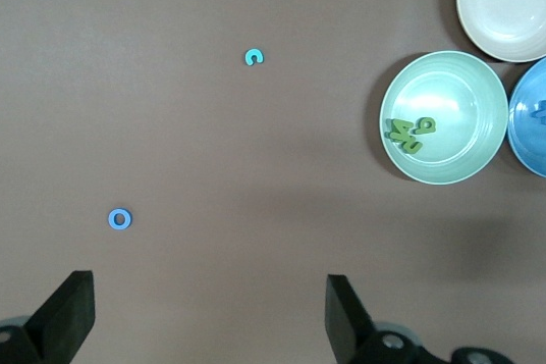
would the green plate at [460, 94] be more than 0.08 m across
yes
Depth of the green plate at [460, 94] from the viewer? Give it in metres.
Maybe 0.598 m.
